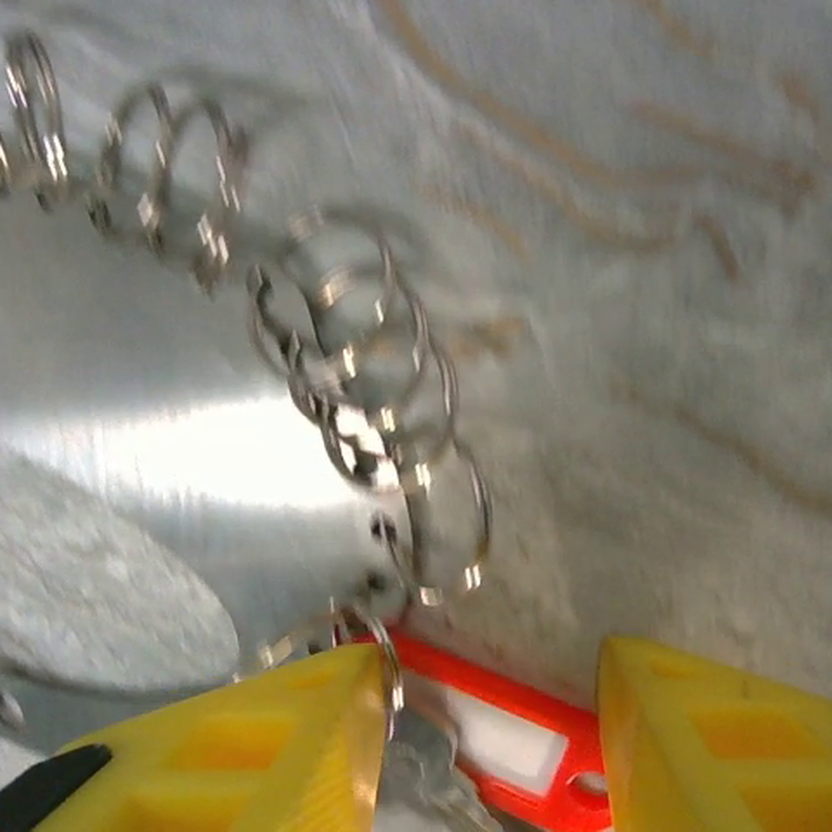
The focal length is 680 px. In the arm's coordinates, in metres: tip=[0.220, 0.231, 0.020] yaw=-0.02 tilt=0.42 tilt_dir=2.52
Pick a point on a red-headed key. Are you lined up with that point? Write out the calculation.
Red-headed key: pixel (508, 749)
Going straight down, the gripper lands at: (506, 649)
Offset right in the image ≈ -0.001 m
Offset up in the image ≈ -0.018 m
Image right, in the arm's axes = (cos(yaw), sin(yaw)) = (cos(-0.02), sin(-0.02)) = (1.000, -0.020)
Image up, in the arm's axes = (-sin(yaw), cos(yaw)) = (0.020, 1.000)
Move = offset right × image right + offset up × image up = -0.001 × (1.000, -0.020) + (-0.018) × (0.020, 1.000) = (-0.001, -0.018) m
New position = tip + move = (0.220, 0.231) + (-0.001, -0.018) = (0.219, 0.213) m
Length of the move = √((-0.001)² + (-0.018)²) = 0.018 m
Lined up (within 0.02 m)? 0.018 < 0.02, so yes
